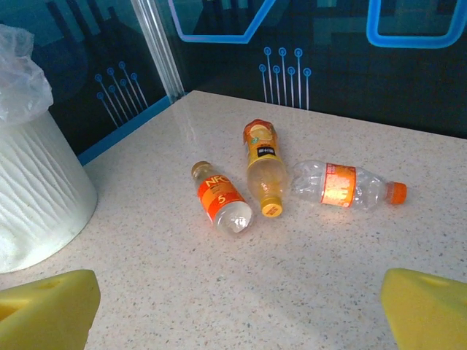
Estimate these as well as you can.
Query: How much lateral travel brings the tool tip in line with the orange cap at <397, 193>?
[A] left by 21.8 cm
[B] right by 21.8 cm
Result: [B]
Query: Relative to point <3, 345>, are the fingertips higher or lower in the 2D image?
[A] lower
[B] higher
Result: [B]
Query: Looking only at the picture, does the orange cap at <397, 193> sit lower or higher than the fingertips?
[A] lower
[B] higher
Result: [B]
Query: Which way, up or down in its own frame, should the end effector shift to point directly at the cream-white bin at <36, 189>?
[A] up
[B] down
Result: [B]
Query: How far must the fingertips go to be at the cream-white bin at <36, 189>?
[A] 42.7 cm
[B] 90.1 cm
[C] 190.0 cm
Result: [A]
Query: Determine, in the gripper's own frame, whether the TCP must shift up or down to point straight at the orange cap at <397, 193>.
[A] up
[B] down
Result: [B]
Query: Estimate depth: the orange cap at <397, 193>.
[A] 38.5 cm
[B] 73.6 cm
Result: [A]
